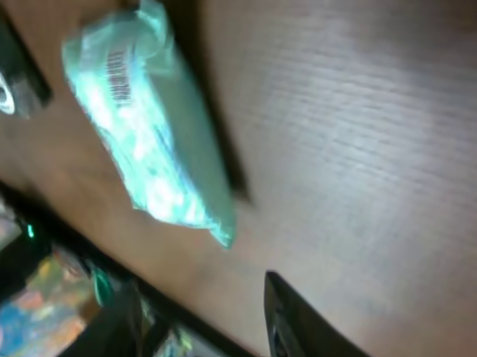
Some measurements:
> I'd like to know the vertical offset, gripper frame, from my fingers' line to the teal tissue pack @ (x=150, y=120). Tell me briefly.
It's 3.6 cm up.
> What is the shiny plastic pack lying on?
A wooden surface
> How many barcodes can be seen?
One barcode
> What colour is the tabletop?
The tabletop is brown.
